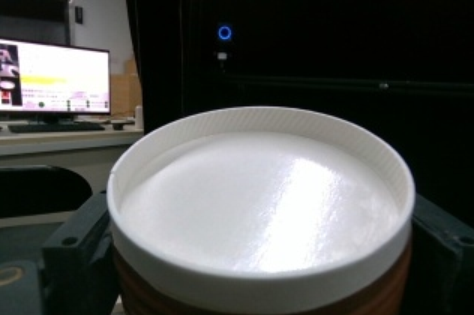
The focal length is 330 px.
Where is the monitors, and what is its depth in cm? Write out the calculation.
Pixel: (44, 74)
Edges: (43, 113), (44, 44)
Size in pixels = sqrt((44 - 43)^2 + (113 - 44)^2) = 69 px
True size ≈ 33.9 cm
Distance = focal length * true size / size in pixels = 330 * 33.9 / 69 = 162.1 cm
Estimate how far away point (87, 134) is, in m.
1.581
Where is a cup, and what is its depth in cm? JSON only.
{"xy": [261, 248], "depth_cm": 6.8}
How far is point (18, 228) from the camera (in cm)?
123.6
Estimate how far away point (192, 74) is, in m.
1.510
